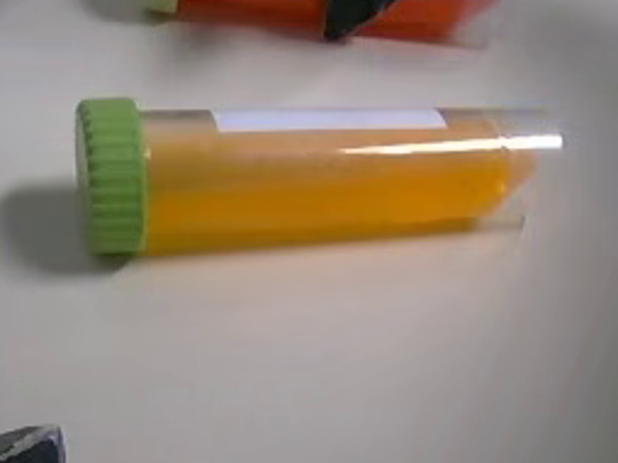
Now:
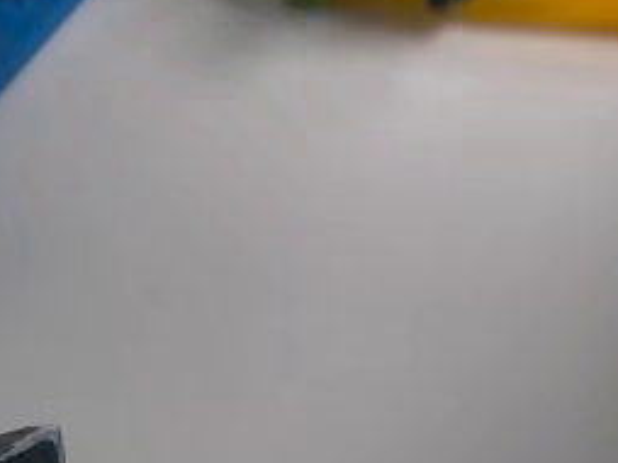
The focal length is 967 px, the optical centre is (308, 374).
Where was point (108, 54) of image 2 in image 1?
out of view
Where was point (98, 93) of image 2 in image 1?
out of view
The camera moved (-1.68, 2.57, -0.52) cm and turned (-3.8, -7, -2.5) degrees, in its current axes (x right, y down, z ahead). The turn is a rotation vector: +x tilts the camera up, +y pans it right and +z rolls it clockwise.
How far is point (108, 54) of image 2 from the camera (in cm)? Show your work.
Match in image 1: out of view, so can't triangulate
Depth by eye ≈ 23.6 cm
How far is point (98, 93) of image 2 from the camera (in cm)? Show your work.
Match in image 1: out of view, so can't triangulate
Depth by eye ≈ 22.6 cm
